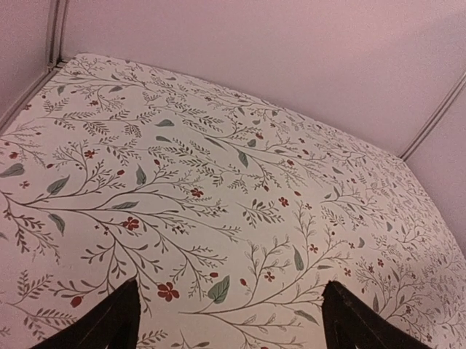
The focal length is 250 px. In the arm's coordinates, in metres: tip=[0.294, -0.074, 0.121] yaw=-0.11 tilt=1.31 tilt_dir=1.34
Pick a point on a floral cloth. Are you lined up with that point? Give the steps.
Floral cloth: at (177, 181)
Going straight down, the gripper lands at: (172, 336)
Gap right in the image ≈ -0.019 m, after correcting for the viewing angle (in raw pixels, the point is right of the landing spot)
Gap up in the image ≈ 0.175 m
Image right, in the arm's axes = (cos(yaw), sin(yaw)) = (cos(-0.11), sin(-0.11)) = (0.994, -0.110)
Image up, in the arm's axes = (-sin(yaw), cos(yaw)) = (0.110, 0.994)
Move = gap right × image right + gap up × image up = -0.019 × (0.994, -0.110) + 0.175 × (0.110, 0.994) = (0.000, 0.176) m
Target = tip + move = (0.294, -0.074) + (0.000, 0.176) = (0.294, 0.102) m
Length of the move = √(0.000² + 0.176²) = 0.176 m
Lined up (within 0.02 m)? 0.176 ≥ 0.02, so no
